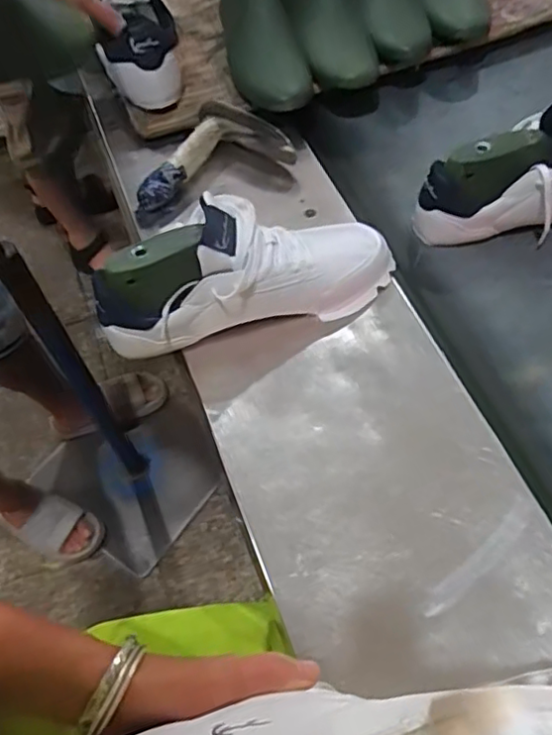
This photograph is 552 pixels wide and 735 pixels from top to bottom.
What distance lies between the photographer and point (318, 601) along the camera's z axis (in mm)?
486

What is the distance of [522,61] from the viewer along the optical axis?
86.5 cm

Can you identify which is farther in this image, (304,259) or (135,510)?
(135,510)

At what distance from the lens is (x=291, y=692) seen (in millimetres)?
329

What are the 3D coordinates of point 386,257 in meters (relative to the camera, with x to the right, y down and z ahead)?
(0.115, -0.113, 0.643)

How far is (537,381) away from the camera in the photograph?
2.040 feet

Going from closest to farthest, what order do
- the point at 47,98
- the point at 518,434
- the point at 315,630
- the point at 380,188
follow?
the point at 315,630
the point at 518,434
the point at 380,188
the point at 47,98

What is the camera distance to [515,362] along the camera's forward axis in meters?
0.64

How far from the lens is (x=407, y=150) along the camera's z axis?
0.83m

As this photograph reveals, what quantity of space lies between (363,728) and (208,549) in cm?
100.3

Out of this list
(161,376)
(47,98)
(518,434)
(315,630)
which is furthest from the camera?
(161,376)

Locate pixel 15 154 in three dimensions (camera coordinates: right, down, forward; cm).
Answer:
(-52.4, -42.7, 127.0)

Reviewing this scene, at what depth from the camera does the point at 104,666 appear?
1.117 ft

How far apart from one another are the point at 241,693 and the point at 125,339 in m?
0.35

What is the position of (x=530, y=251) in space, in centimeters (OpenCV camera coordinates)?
(29.3, -13.2, 71.0)

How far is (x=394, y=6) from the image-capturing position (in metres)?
0.83

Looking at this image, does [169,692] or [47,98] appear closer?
[169,692]

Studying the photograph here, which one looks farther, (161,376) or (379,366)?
(161,376)

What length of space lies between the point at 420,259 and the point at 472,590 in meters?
0.38

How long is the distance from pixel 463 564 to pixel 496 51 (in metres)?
0.73

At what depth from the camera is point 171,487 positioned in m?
1.30

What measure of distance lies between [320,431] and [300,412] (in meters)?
0.03

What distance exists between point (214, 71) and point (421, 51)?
0.28 m
